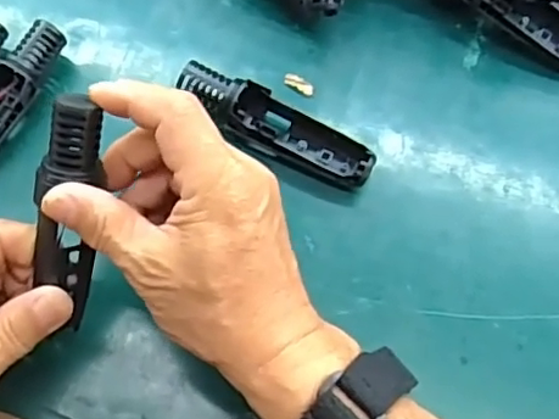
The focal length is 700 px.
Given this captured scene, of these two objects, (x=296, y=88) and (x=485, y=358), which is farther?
(x=296, y=88)

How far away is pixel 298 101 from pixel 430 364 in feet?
0.554

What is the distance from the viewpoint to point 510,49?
0.452 meters

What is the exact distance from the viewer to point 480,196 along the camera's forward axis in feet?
1.360

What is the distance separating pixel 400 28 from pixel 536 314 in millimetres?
194

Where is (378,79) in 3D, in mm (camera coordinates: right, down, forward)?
(61, -82, 443)

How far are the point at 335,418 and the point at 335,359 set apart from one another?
2.5cm

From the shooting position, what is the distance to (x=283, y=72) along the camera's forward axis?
44.2cm

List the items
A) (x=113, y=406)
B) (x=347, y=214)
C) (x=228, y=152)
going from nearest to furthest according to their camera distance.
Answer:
(x=228, y=152)
(x=113, y=406)
(x=347, y=214)

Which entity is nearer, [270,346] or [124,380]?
[270,346]

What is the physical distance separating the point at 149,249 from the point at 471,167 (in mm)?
214

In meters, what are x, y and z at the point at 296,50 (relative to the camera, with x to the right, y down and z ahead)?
(0.011, -0.102, 0.449)

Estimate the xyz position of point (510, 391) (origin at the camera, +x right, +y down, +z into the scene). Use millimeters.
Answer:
(118, 92, 380)

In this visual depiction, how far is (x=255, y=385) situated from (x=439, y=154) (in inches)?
7.73

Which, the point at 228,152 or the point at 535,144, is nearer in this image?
the point at 228,152

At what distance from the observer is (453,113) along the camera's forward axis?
433 millimetres

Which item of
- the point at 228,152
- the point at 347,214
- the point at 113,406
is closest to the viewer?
the point at 228,152

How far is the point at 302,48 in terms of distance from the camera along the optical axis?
45.0cm

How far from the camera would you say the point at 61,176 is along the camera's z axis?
31.2 centimetres

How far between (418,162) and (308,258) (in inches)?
3.49

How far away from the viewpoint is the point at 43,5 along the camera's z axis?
0.452 meters

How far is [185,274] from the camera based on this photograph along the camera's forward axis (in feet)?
0.939

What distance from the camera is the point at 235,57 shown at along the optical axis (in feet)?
1.457
